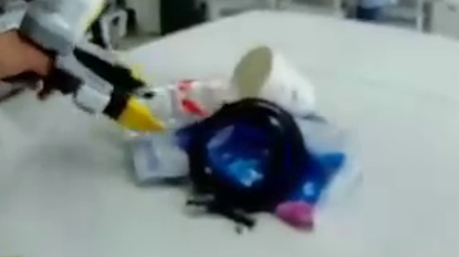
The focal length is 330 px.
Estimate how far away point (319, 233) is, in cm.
23.7
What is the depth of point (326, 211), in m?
0.257
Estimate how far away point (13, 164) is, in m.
0.361
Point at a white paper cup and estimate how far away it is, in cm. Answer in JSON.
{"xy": [265, 75], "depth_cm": 32.1}
